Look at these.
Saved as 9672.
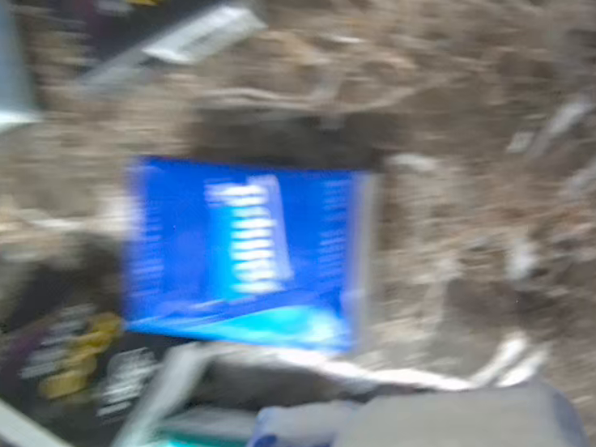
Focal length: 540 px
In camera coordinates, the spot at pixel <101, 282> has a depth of 220 millimeters.
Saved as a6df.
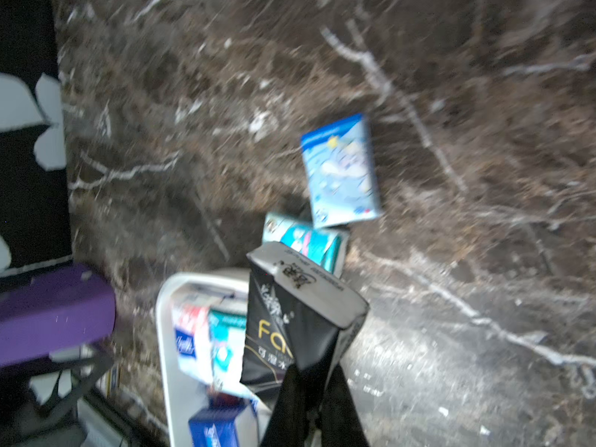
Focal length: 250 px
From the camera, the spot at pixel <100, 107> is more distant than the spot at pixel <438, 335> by 187 millimeters.
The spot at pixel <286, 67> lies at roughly 234 millimeters from the camera.
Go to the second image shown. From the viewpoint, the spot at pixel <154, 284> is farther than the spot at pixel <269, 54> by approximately 132 millimeters.
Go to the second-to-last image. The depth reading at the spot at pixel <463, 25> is 173 millimeters.
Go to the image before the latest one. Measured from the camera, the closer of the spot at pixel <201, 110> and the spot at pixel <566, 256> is the spot at pixel <566, 256>.
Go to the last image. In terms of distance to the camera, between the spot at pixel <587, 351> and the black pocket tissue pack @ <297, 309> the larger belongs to the spot at pixel <587, 351>.
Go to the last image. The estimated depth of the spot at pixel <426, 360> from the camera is 203 millimeters.
